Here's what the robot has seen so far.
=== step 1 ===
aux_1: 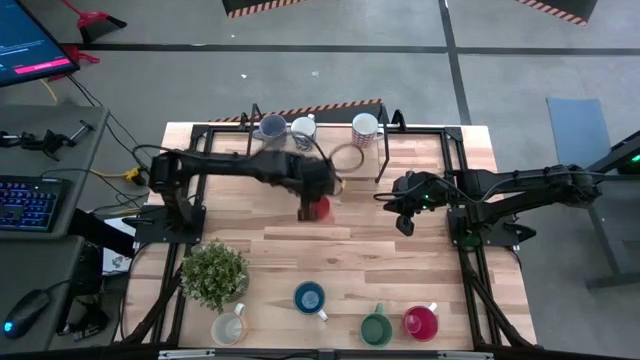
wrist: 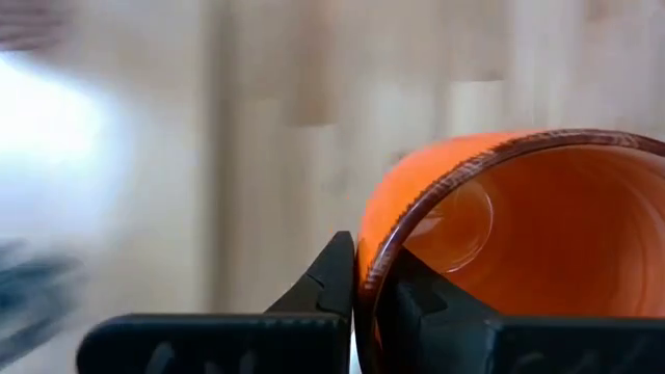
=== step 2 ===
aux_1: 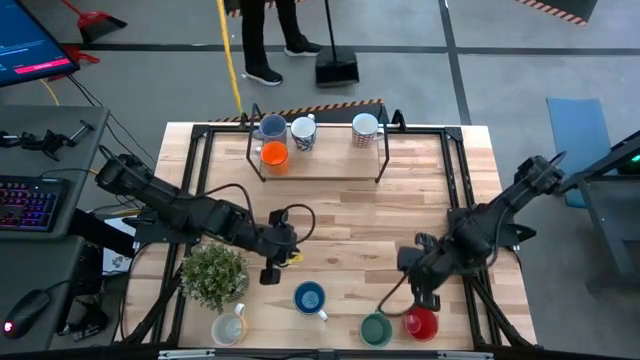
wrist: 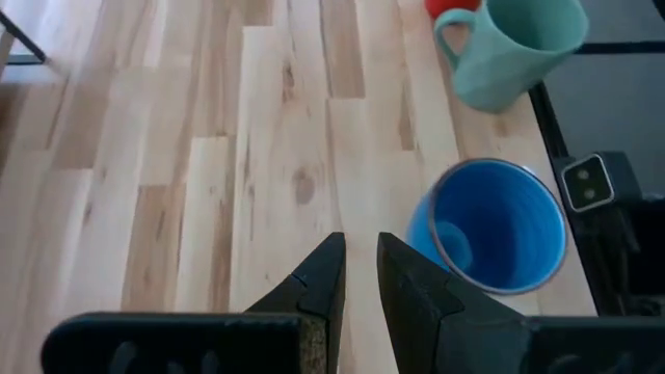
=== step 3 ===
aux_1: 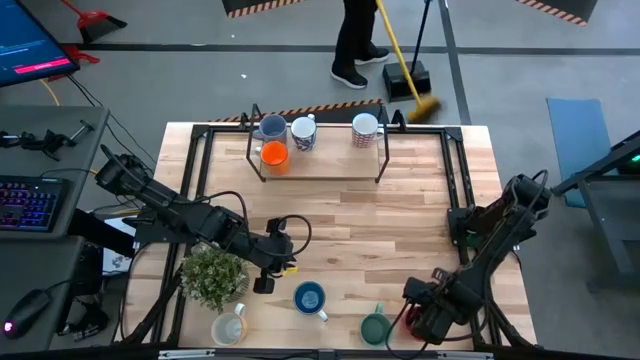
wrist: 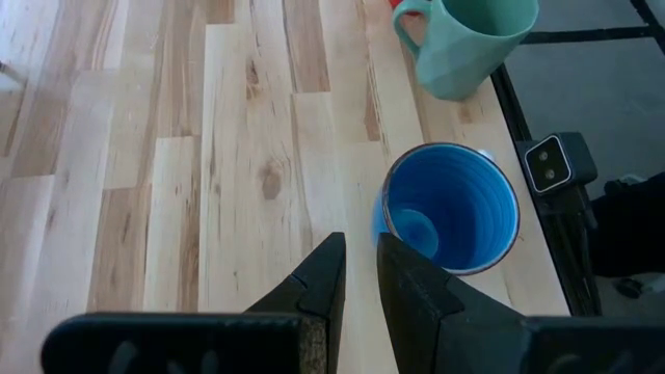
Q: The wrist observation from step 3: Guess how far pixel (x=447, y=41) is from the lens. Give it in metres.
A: 0.294 m
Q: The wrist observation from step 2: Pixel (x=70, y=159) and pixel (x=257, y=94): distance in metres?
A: 0.186 m
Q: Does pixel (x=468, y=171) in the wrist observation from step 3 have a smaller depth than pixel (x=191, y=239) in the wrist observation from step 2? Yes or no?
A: yes
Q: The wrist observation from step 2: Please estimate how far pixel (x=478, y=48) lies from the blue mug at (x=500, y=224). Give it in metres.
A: 0.159 m
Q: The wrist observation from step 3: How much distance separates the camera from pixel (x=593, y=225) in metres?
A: 0.284 m
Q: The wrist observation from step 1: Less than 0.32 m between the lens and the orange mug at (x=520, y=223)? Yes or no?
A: yes
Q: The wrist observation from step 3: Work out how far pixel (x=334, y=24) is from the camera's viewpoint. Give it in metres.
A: 0.393 m
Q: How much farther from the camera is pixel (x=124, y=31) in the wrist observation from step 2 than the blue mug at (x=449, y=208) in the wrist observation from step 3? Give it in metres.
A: 0.094 m
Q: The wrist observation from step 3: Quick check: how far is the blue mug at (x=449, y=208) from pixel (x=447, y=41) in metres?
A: 0.147 m
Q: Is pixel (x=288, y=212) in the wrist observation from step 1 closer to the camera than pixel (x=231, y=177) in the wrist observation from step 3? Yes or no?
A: yes
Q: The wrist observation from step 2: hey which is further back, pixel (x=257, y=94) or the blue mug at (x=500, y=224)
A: pixel (x=257, y=94)
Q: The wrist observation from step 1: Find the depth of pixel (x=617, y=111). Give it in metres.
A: 0.223 m
